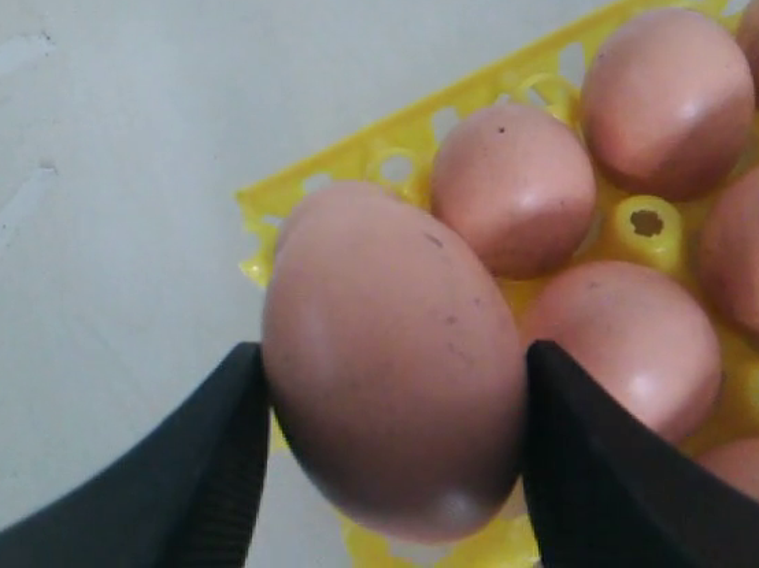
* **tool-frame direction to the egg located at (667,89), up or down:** up
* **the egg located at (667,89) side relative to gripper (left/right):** right
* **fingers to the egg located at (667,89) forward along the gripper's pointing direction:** 6.0 cm
